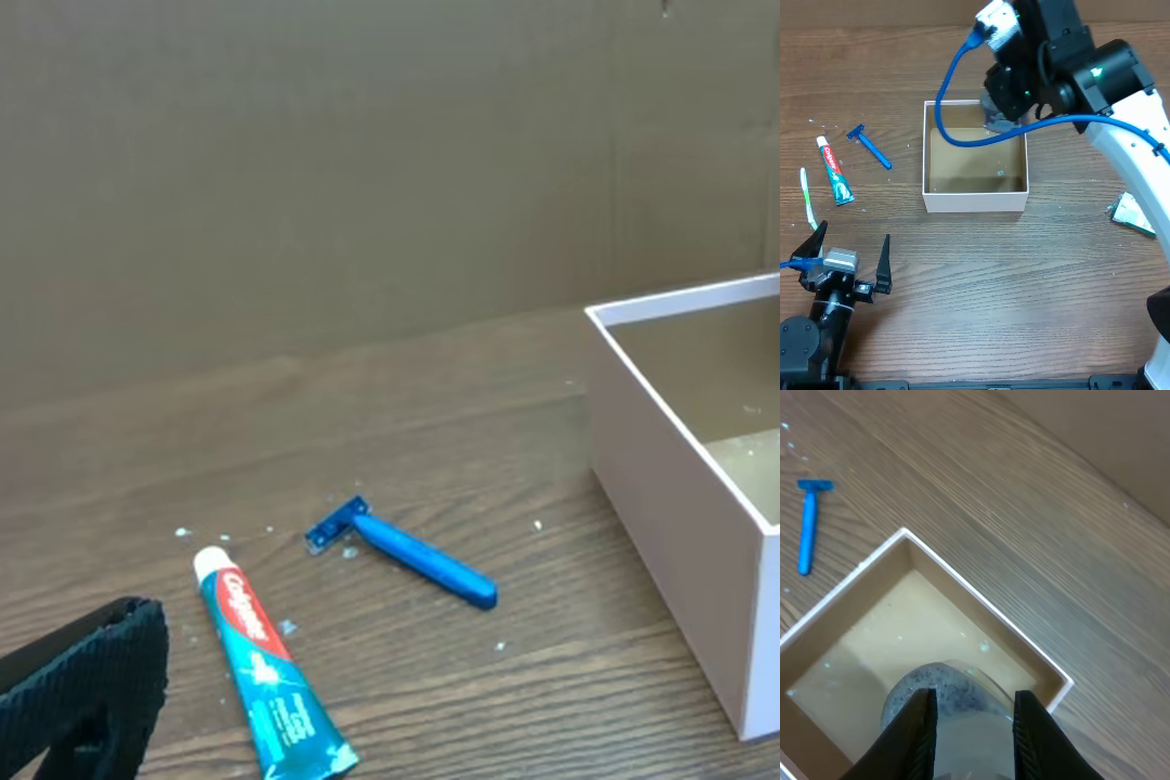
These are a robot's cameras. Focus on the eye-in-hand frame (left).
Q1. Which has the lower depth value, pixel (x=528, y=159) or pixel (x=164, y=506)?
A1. Measured from the camera, the closer of pixel (x=528, y=159) and pixel (x=164, y=506) is pixel (x=164, y=506).

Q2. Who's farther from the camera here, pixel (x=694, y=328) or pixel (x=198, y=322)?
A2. Out of pixel (x=694, y=328) and pixel (x=198, y=322), the one further from the camera is pixel (x=198, y=322).

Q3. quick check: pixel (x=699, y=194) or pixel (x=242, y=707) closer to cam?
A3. In this photo, of pixel (x=699, y=194) and pixel (x=242, y=707), the one closer to the camera is pixel (x=242, y=707).

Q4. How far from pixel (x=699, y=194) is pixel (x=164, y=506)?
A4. The estimated distance from pixel (x=699, y=194) to pixel (x=164, y=506) is 19.3 inches.

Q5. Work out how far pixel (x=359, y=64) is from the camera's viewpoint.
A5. Pixel (x=359, y=64) has a depth from the camera of 20.7 inches.

